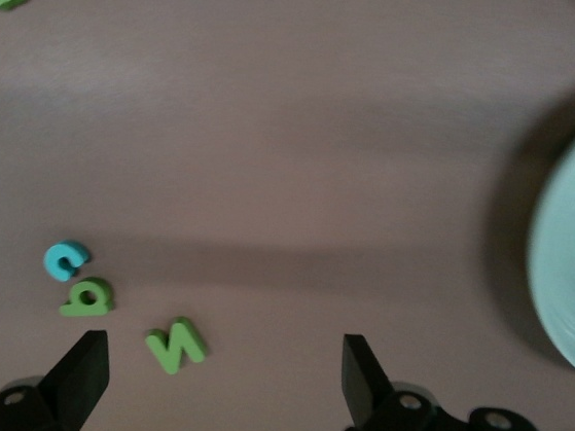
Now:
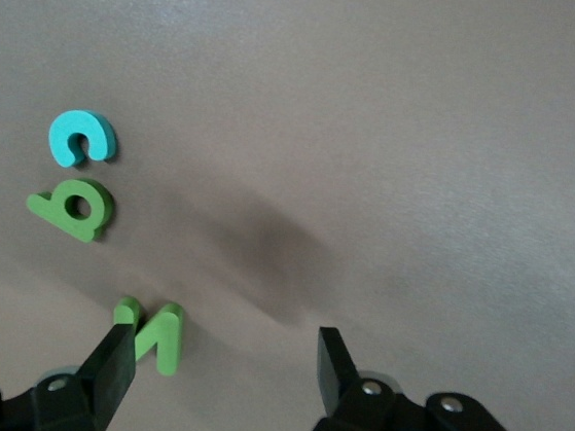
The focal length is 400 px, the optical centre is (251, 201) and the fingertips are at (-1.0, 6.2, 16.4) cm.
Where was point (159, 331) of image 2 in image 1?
[178, 338]
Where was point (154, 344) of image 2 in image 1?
[181, 347]
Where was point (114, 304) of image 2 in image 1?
[145, 339]
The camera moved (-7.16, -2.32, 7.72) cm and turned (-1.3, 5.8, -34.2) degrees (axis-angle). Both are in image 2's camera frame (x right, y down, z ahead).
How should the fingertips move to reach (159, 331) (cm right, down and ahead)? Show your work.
Same point in image 1: (178, 338)
Lens distortion: small
Corrected for the turn = (178, 338) rotated by (1.3, -5.8, 34.2) degrees = (74, 255)
Shift in x = 74 - 159 = -85 px
Pixels from centre = 74 - 251 = -177 px
Depth = (focal length × move right - pixels from centre × move ahead) / shift = (400 × (-7.16) - (-177) × 7.72) / (-85) = (-2864 - (-1366.44)) / (-85) = -1497.56 / (-85) = 17.6 cm
Right of the camera = (x - centre x) × depth / focal length = (159 - 251) × 17.6 / 400 = -4.0 cm
Down from the camera = (y - centre y) × depth / focal length = (331 - 201) × 17.6 / 400 = 5.7 cm
Offset = (right, down, depth) - fingertips = (-4.0, 5.7, 17.6) - (-1.0, 6.2, 16.4) = (-3.0, -0.5, 1.2) cm
Would closing now pinch that exact spot? maybe
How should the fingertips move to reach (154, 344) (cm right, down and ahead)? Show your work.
Same point in image 1: (181, 347)
Lens distortion: small
Corrected for the turn = (181, 347) rotated by (1.3, -5.8, 34.2) degrees = (71, 264)
Shift in x = 71 - 154 = -83 px
Pixels from centre = 71 - 251 = -180 px
Depth = (focal length × move right - pixels from centre × move ahead) / shift = (400 × (-7.16) - (-180) × 7.72) / (-83) = (-2864 - (-1389.6)) / (-83) = -1474.4 / (-83) = 17.8 cm
Right of the camera = (x - centre x) × depth / focal length = (154 - 251) × 17.8 / 400 = -4.3 cm
Down from the camera = (y - centre y) × depth / focal length = (344 - 201) × 17.8 / 400 = 6.4 cm
Offset = (right, down, depth) - fingertips = (-4.3, 6.4, 17.8) - (-1.0, 6.2, 16.4) = (-3.3, 0.2, 1.4) cm
Would closing now pinch that exact spot? maybe
